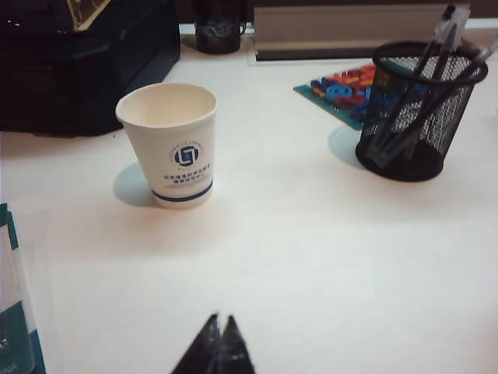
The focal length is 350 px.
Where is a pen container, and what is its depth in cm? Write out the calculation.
Location: (412, 117)
Edges: (408, 181), (431, 54)
Apparent size = sqrt((431 - 408)^2 + (181 - 54)^2) = 129 px
Physical size: about 11.4 cm
Distance from the camera = focal length * physical size / apparent size = 350 * 11.4 / 129 = 30.9 cm
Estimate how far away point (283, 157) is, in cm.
36.1
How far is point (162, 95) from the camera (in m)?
0.292
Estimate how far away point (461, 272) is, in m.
0.251
